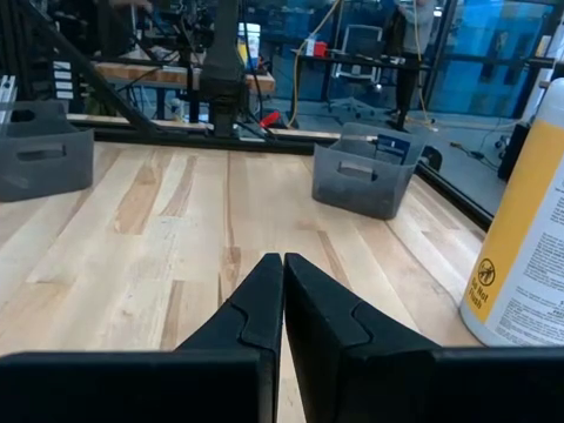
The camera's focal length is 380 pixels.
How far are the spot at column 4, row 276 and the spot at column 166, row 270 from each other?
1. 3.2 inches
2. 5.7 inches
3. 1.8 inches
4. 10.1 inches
2. 5.7 inches
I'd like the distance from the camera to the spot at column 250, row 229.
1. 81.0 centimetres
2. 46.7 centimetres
2. 46.7 centimetres
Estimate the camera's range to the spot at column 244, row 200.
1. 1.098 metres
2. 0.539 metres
2. 0.539 metres
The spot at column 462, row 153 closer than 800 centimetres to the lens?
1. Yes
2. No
1. Yes
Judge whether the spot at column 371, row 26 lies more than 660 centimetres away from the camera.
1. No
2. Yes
1. No
